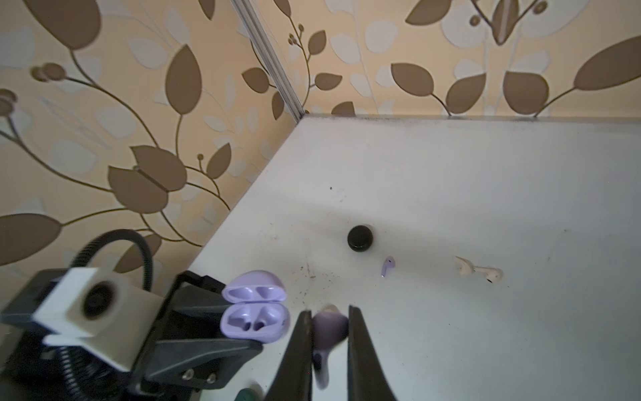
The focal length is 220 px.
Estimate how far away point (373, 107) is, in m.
0.668
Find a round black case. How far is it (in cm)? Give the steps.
Pixel: (361, 237)
Edge pixels: (360, 225), (360, 252)
Apparent size = 252 - 225 = 27 px
Actual size: about 4.8 cm
Depth = focal length * actual size / apparent size = 220 * 4.8 / 27 = 39.1 cm
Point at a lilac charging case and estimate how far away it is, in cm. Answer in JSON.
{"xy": [254, 317], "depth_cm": 16.5}
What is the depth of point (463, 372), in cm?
28.2
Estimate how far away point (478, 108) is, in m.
0.519
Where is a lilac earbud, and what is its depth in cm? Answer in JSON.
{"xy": [330, 330], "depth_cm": 8.8}
